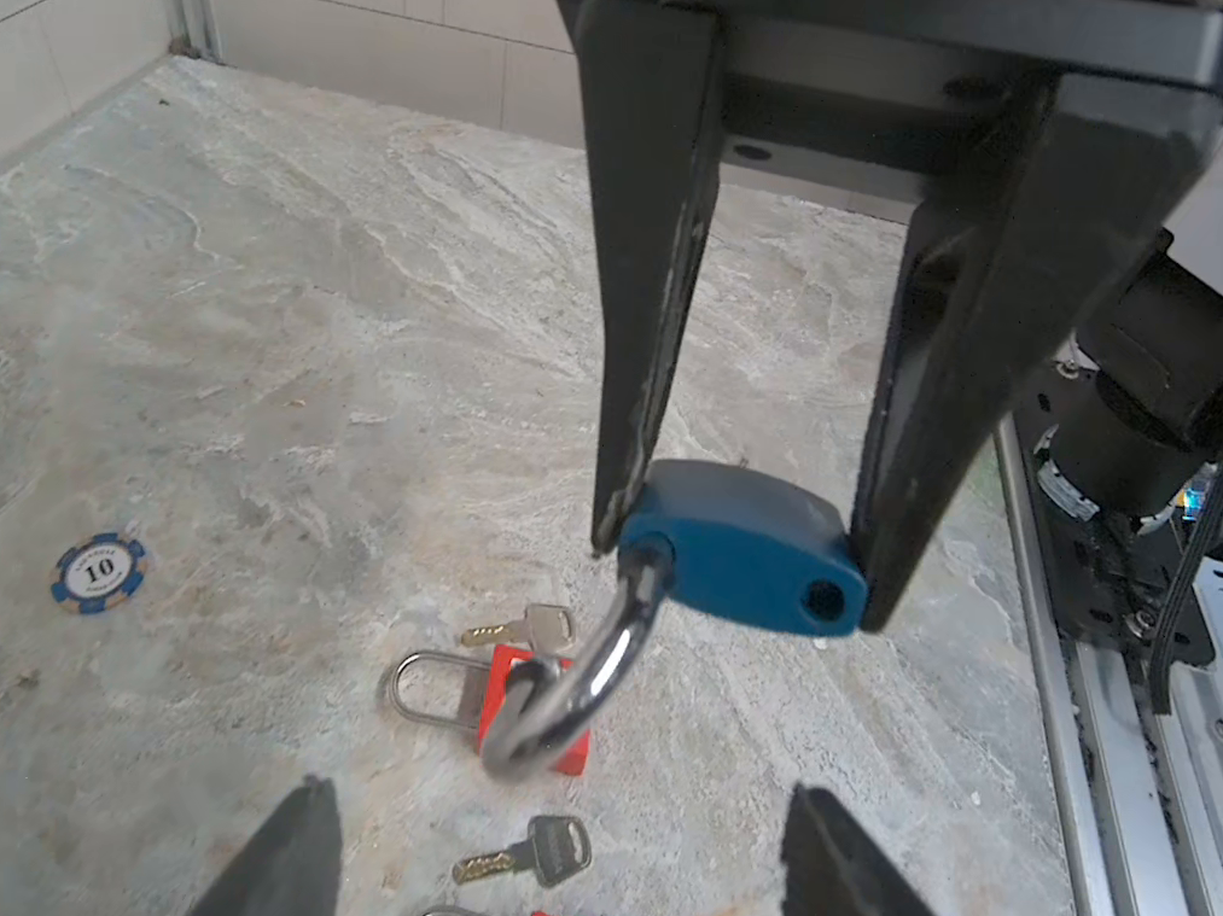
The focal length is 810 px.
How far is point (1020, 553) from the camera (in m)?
0.44
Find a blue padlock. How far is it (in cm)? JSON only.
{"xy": [752, 537], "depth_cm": 12.1}
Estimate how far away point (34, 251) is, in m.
0.54
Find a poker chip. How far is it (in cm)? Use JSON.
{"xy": [100, 572], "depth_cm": 38.1}
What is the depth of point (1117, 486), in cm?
42.8
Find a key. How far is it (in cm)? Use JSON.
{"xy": [551, 853], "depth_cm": 31.4}
